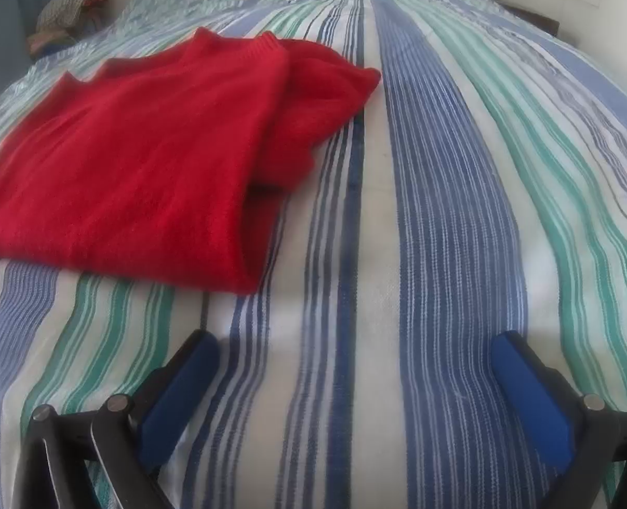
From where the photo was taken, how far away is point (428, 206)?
0.387ft

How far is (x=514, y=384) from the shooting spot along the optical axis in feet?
0.233

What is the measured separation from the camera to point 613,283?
3.29 inches

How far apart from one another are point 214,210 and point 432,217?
81 mm

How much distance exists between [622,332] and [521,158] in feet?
0.337

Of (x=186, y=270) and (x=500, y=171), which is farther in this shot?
(x=500, y=171)

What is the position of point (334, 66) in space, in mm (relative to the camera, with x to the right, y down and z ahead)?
(10, -116, 173)

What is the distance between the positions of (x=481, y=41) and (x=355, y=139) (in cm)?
25.5

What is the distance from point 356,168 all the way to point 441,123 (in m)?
0.067

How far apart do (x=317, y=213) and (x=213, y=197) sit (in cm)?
3.9

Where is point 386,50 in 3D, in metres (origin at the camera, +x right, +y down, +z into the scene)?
(0.060, -0.180, 0.235)

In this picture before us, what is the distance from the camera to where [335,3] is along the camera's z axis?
46.2 centimetres

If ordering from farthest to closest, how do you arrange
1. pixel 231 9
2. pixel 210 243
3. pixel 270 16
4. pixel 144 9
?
pixel 144 9 → pixel 231 9 → pixel 270 16 → pixel 210 243

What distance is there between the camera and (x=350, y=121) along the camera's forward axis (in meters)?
0.163

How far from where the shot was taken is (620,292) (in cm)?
8.1

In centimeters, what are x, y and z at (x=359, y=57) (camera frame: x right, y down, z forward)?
(3.4, -16.2, 22.6)

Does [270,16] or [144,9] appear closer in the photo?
[270,16]

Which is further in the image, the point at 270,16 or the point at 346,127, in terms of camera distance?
the point at 270,16

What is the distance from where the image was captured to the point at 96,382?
80 millimetres

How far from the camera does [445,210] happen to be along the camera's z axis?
0.381 feet

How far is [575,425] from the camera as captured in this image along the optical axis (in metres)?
0.044

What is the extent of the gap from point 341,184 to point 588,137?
0.175 metres

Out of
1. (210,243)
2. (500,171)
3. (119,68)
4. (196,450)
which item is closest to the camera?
(196,450)
